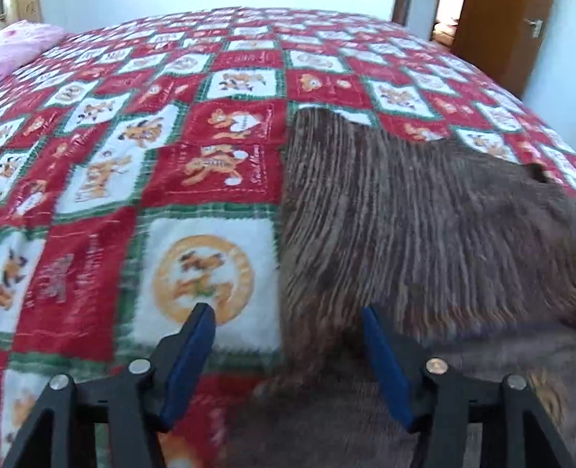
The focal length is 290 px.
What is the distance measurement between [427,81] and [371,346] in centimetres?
45.4

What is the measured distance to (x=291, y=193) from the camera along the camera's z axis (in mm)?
168

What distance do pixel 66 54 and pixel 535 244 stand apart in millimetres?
1056

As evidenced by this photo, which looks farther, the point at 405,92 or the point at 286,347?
the point at 405,92

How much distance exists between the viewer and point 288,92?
11.29 inches

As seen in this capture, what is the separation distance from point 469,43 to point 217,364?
2894mm

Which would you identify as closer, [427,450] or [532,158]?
[427,450]

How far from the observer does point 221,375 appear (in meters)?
0.109

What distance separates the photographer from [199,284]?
0.137 m

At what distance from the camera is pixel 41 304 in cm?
11.9

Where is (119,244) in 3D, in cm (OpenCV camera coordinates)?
(-9.8, 0.6, 14.9)

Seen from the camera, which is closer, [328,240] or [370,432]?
[370,432]

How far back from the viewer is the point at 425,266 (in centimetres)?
14.6

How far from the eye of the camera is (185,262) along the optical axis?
5.70 inches

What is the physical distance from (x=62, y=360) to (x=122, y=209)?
0.103 meters

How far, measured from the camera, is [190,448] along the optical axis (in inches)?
3.43

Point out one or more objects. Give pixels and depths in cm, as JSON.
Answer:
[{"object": "red patterned bedspread", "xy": [114, 157], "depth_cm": 20.9}, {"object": "brown knitted sweater", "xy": [429, 224], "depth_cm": 16.3}]

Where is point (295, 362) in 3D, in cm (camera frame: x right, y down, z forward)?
(0.3, 5.1, 11.0)
